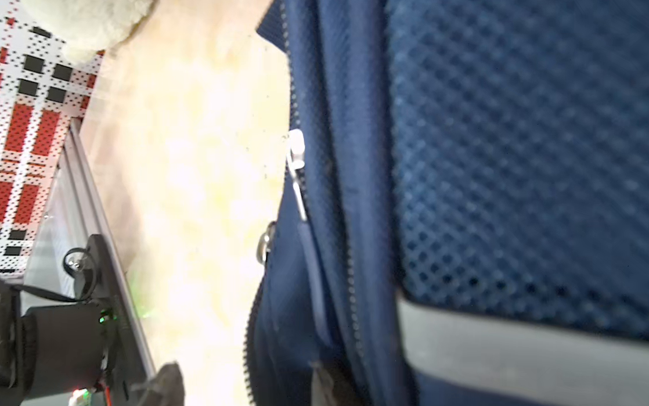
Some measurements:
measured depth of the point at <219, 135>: 0.251m
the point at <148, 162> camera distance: 0.312m
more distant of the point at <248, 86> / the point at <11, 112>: the point at <11, 112>
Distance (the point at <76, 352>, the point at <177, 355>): 0.093m
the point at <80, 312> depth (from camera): 0.287m
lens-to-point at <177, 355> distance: 0.253m
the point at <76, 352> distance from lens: 0.271m
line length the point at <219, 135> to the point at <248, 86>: 0.037m
